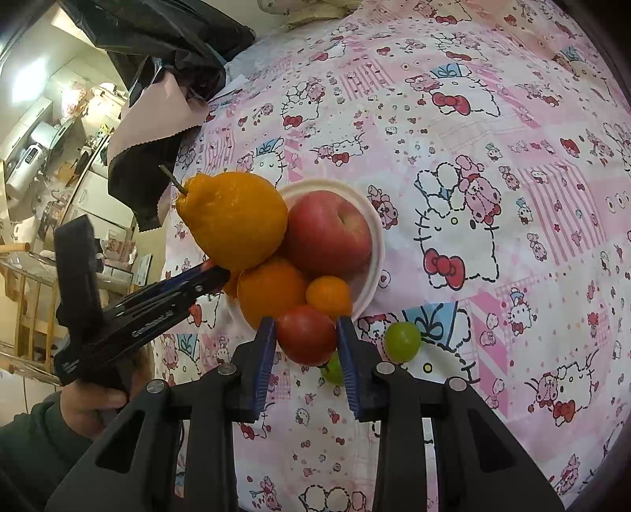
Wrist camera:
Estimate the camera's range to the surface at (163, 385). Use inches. About 2.4 inches
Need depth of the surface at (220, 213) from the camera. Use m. About 0.159 meters
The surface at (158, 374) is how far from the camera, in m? About 0.343 meters
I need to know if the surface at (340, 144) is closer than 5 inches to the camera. No
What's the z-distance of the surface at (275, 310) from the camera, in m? About 0.205 meters
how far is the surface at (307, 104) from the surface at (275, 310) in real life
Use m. About 0.376 meters
